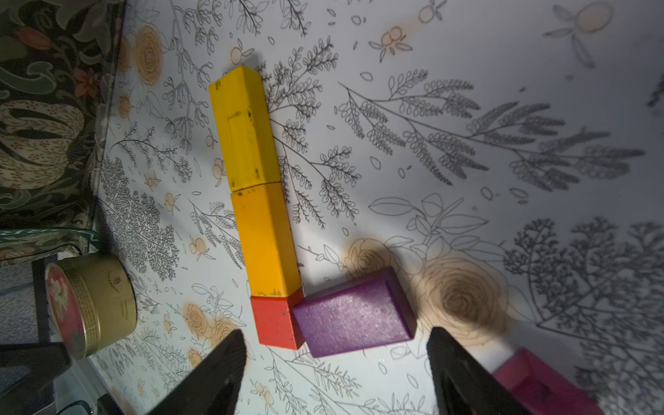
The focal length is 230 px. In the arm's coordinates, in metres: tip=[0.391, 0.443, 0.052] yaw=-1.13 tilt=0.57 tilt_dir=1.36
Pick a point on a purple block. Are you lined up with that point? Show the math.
Purple block: pixel (355, 315)
Going straight down, the gripper lands at: (355, 316)
Offset right in the picture ≈ 0.000 m
Offset up in the picture ≈ 0.001 m
Picture right, in the arm's axes = (cos(yaw), sin(yaw)) = (cos(-1.13), sin(-1.13)) = (0.427, -0.904)
Picture up, in the arm's axes = (-sin(yaw), cos(yaw)) = (0.904, 0.427)
Move = offset right × picture right + offset up × picture up = 0.000 × (0.427, -0.904) + 0.001 × (0.904, 0.427) = (0.001, 0.000) m
New position = tip + move = (0.391, 0.443) + (0.001, 0.000) = (0.392, 0.443) m
Distance to move = √(0.001² + 0.000²) = 0.001 m
Lined up (within 0.02 m)? 0.001 < 0.02, so yes
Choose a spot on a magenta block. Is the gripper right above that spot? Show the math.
Magenta block: pixel (538, 384)
Going straight down, the gripper lands at: (355, 316)
Offset right in the picture ≈ 0.071 m
Offset up in the picture ≈ -0.005 m
Picture right, in the arm's axes = (cos(yaw), sin(yaw)) = (cos(-1.13), sin(-1.13)) = (0.427, -0.904)
Picture up, in the arm's axes = (-sin(yaw), cos(yaw)) = (0.904, 0.427)
Move = offset right × picture right + offset up × picture up = 0.071 × (0.427, -0.904) + (-0.005) × (0.904, 0.427) = (0.026, -0.066) m
New position = tip + move = (0.391, 0.443) + (0.026, -0.066) = (0.417, 0.377) m
Distance to move = √(0.026² + (-0.066)²) = 0.071 m
Lined up (within 0.02 m)? 0.071 ≥ 0.02, so no
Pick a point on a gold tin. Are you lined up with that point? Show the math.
Gold tin: pixel (90, 305)
Going straight down, the gripper lands at: (355, 316)
Offset right in the picture ≈ -0.262 m
Offset up in the picture ≈ -0.052 m (measured parallel to the ground, though from here the point appears above the landing spot)
Picture right, in the arm's axes = (cos(yaw), sin(yaw)) = (cos(-1.13), sin(-1.13)) = (0.427, -0.904)
Picture up, in the arm's axes = (-sin(yaw), cos(yaw)) = (0.904, 0.427)
Move = offset right × picture right + offset up × picture up = -0.262 × (0.427, -0.904) + (-0.052) × (0.904, 0.427) = (-0.159, 0.215) m
New position = tip + move = (0.391, 0.443) + (-0.159, 0.215) = (0.232, 0.658) m
Distance to move = √((-0.159)² + 0.215²) = 0.267 m
Lined up (within 0.02 m)? 0.267 ≥ 0.02, so no
